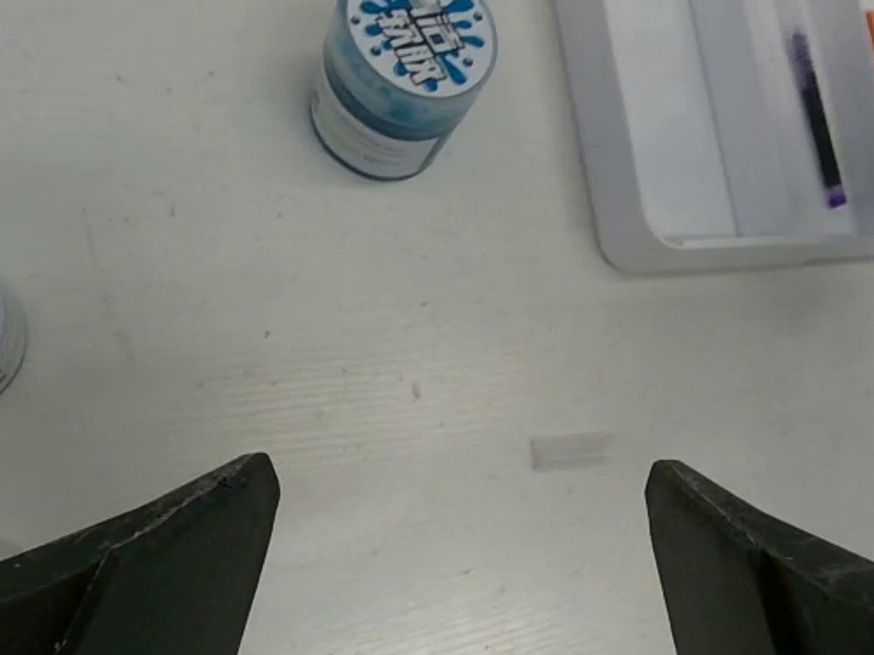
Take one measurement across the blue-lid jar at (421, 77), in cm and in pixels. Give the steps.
True span ≈ 6.1 cm
Edge pixels: (325, 50), (478, 93)
Span in pixels = √((478 − 325)² + (93 − 50)²) = 159 px
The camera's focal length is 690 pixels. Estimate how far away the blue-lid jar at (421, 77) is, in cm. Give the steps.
Depth = focal length × true span / span in pixels = 690 × 6.1 / 159 = 26.5 cm
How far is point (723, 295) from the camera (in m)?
0.386
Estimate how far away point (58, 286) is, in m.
0.263
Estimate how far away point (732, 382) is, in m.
0.380
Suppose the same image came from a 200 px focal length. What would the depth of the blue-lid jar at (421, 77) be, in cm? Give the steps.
Depth = focal length × true span / span in pixels = 200 × 6.1 / 159 = 7.7 cm
